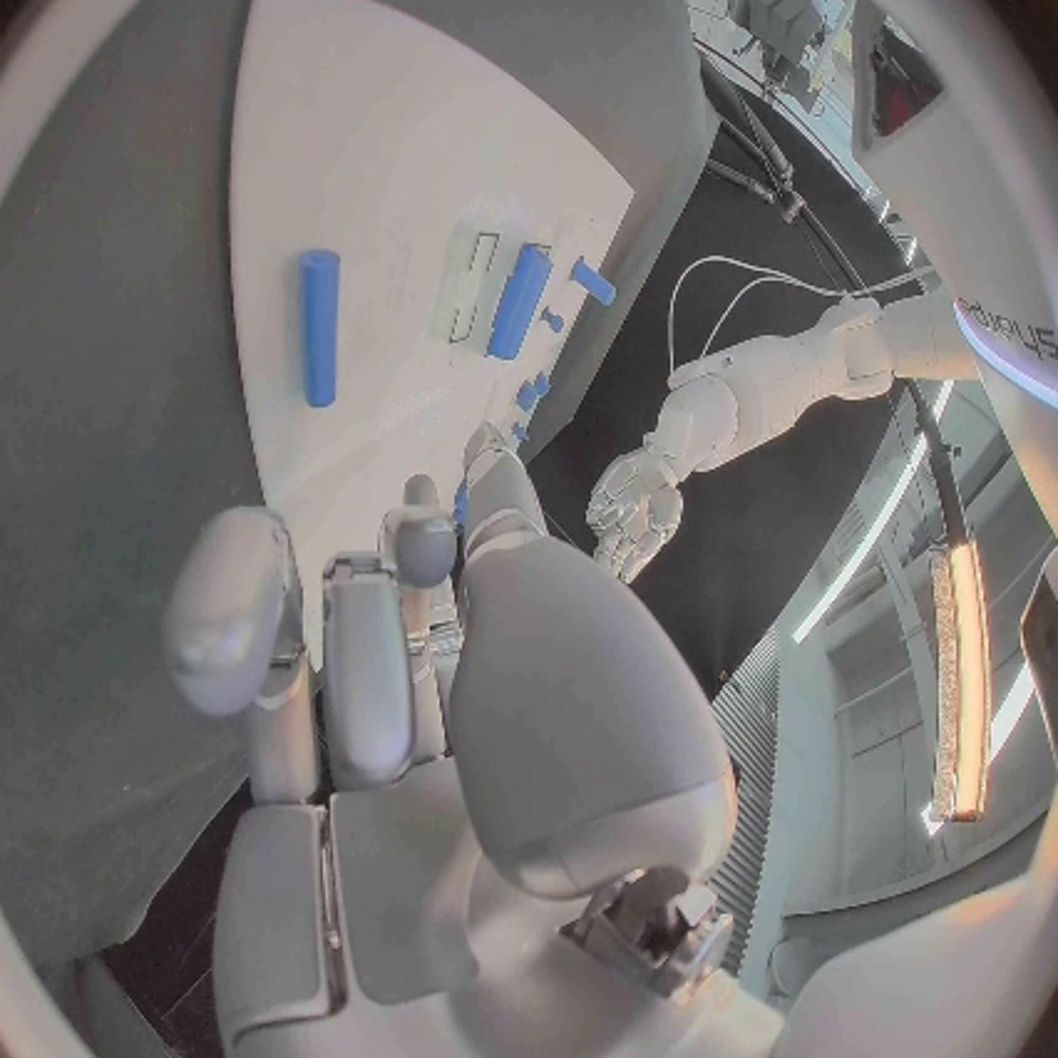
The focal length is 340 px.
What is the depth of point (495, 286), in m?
0.196
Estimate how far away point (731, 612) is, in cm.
102.3
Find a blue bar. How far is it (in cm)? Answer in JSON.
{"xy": [316, 269], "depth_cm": 8.5}
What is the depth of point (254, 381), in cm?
10.2
